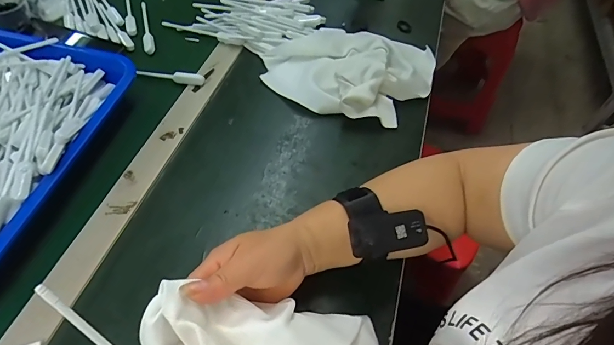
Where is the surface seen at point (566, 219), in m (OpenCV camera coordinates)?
(0.174, 0.031, 0.250)

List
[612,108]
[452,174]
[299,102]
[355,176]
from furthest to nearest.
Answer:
1. [612,108]
2. [299,102]
3. [355,176]
4. [452,174]

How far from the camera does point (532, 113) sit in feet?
5.396

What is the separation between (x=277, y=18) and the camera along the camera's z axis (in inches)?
23.74

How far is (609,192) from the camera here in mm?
232

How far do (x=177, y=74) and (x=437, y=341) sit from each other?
463mm

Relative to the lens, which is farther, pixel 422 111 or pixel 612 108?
pixel 612 108

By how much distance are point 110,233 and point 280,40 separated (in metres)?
0.376

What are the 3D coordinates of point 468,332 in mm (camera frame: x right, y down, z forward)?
(122, 121, 282)

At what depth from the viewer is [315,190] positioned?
1.468 feet

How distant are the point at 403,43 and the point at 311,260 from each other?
43.6cm

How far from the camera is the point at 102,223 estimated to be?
40.7 cm

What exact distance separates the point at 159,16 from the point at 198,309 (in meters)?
0.533

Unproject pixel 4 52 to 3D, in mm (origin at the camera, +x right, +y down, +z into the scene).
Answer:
(-411, -163, 507)

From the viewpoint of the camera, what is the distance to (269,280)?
30.8 cm

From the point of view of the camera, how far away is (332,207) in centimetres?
35.7

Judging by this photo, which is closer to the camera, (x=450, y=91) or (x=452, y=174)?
(x=452, y=174)

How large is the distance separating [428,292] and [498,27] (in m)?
0.874

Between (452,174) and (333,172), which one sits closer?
(452,174)

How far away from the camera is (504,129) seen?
65.63 inches

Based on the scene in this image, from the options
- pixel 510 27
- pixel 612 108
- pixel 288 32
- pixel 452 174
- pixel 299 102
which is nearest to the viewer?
pixel 452 174

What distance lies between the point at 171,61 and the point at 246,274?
0.412 m

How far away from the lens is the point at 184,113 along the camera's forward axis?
502mm
